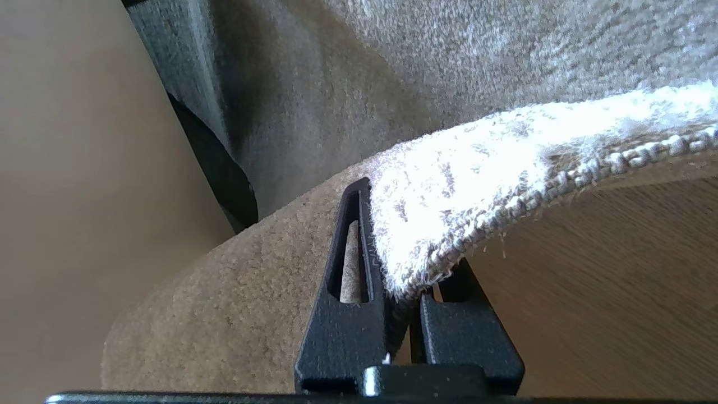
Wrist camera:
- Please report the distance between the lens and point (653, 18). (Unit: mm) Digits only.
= 185
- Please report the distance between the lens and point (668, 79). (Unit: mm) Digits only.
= 191
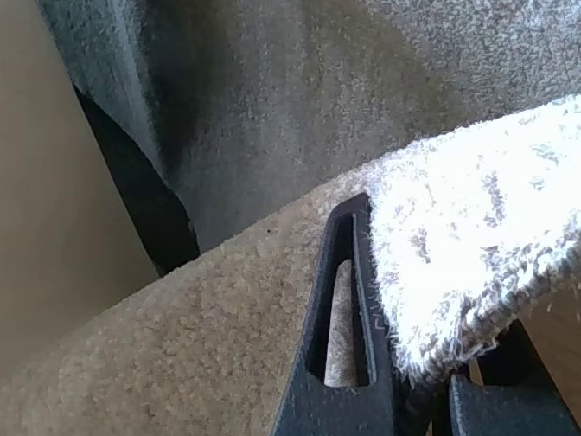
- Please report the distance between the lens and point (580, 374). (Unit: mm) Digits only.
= 361
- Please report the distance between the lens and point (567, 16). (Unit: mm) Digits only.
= 243
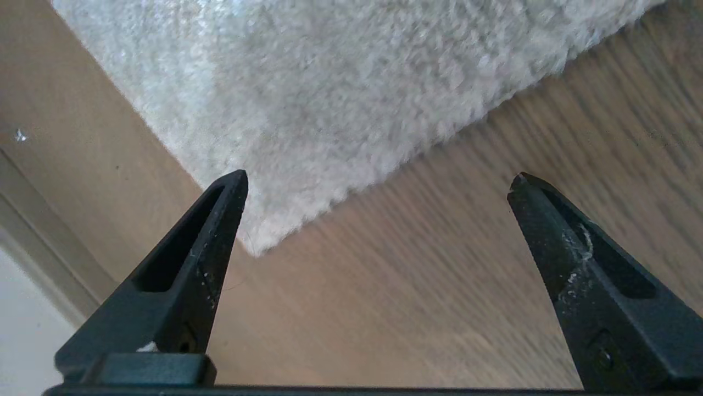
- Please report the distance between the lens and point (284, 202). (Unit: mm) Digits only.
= 191
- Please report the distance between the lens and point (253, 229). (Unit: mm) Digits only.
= 219
